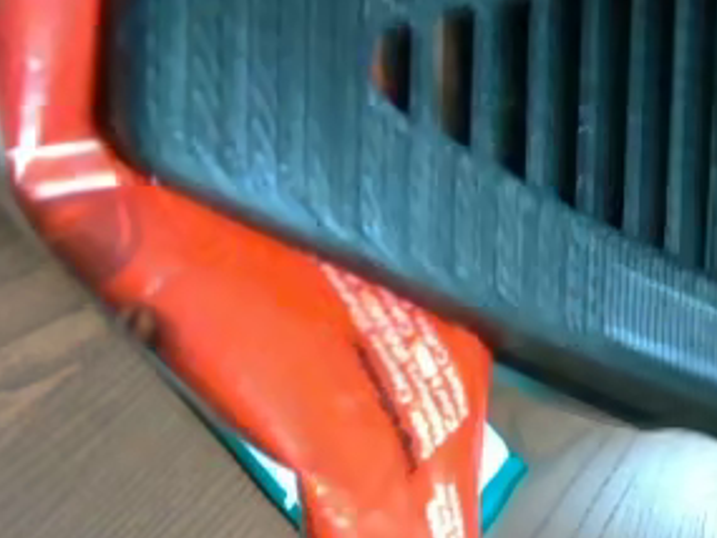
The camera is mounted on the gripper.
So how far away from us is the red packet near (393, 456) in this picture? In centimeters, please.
5.9 cm
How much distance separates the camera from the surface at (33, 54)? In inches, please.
1.9 in
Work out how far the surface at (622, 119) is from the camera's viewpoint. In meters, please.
0.066 m
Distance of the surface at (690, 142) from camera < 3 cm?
no
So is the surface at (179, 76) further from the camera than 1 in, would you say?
yes
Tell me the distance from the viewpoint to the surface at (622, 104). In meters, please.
0.066 m
